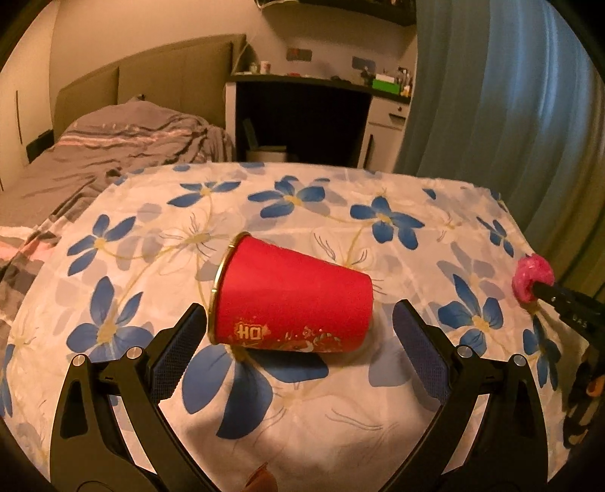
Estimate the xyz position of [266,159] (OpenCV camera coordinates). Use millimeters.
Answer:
(-203, -492, 1324)

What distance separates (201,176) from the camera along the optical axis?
0.323m

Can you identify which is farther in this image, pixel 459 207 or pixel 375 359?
pixel 459 207

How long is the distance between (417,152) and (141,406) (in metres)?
1.190

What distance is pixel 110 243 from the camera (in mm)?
196

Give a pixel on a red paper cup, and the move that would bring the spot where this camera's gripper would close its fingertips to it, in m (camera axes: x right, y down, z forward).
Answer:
(291, 303), offset (-0.004, -0.004, -0.018)

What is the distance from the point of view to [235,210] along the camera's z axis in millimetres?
261

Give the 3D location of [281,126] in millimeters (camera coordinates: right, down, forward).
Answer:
(-107, -688, 1271)

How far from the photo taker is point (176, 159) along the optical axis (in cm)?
76.9

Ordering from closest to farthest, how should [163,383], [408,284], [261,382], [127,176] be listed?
1. [163,383]
2. [261,382]
3. [408,284]
4. [127,176]

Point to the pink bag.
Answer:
[531, 278]

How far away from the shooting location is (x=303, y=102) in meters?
1.139

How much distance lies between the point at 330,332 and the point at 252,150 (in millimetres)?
1364

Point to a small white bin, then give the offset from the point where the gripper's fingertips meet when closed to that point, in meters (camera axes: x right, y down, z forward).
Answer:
[267, 155], offset (-0.195, -0.544, 1.181)

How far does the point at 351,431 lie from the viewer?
0.334 feet

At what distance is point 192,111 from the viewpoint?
113.2 centimetres

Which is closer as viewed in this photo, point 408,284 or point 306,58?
point 408,284

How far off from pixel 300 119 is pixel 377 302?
4.206 ft

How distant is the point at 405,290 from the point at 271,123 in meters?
1.347

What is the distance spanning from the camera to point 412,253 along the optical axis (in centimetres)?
23.4

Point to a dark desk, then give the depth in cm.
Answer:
(303,114), 118.9 cm

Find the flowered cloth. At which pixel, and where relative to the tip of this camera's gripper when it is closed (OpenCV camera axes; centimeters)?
(340, 409), offset (2.6, 7.0, -1.7)
